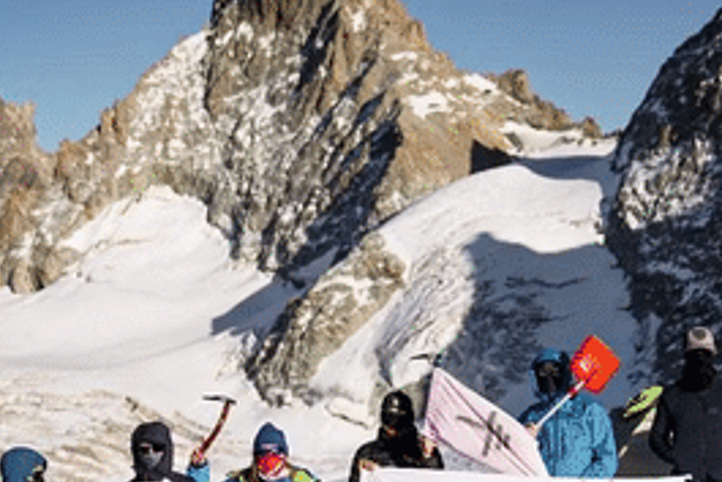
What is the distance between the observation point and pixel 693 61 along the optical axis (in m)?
57.8

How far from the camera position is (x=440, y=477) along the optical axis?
7690 mm

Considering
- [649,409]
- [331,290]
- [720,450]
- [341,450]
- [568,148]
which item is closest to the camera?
[720,450]

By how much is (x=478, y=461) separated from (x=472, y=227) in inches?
1905

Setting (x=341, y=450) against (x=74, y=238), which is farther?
(x=74, y=238)

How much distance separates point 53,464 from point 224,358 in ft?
65.9

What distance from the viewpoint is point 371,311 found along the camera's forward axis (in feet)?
177

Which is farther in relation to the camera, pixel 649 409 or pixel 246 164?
pixel 246 164

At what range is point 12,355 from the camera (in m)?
60.1

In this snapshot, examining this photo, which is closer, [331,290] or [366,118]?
[331,290]

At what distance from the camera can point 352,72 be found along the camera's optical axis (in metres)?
80.4

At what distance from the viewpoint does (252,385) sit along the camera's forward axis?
178ft

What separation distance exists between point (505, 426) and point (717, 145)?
156 ft

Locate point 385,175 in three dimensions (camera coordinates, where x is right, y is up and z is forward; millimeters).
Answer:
(1464, 3754, 66509)

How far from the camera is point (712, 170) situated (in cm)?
5243

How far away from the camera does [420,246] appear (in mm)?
56177

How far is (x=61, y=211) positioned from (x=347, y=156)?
21.8 meters

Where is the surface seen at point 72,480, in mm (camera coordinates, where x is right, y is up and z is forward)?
(-9501, -7894, 36788)

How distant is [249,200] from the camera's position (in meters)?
78.3

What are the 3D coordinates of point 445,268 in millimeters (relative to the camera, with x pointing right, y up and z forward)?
(4071, -1333, 54077)

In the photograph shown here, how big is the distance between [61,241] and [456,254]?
3449cm

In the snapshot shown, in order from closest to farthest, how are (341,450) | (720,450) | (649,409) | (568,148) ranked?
(720,450) → (649,409) → (341,450) → (568,148)

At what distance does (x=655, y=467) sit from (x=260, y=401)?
39.9 m
